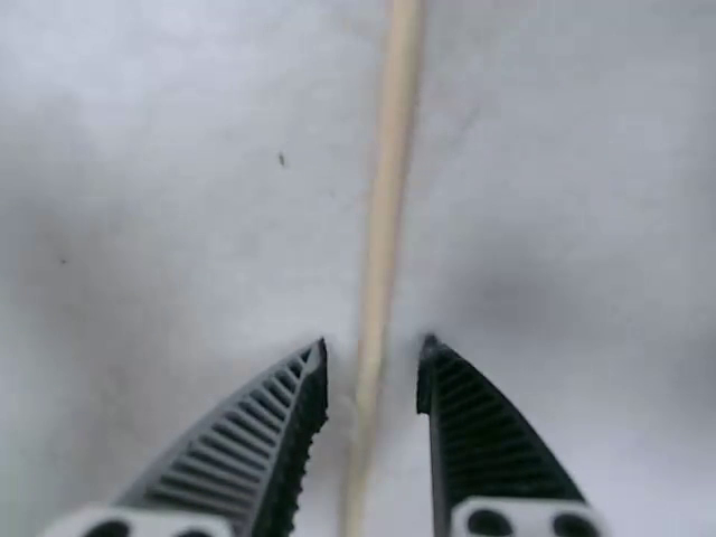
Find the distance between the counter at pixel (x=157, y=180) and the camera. About 104 mm from the camera.
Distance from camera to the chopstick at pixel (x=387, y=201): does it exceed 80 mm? yes
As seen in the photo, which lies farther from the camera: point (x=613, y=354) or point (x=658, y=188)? It would be point (x=613, y=354).
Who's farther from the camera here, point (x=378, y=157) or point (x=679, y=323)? That's point (x=679, y=323).
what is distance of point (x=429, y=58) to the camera About 94 mm.
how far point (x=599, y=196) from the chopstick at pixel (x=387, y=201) It's about 45 mm.
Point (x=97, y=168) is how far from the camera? Close to 103 mm.
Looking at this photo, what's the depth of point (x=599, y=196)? I'd estimate 107 mm.
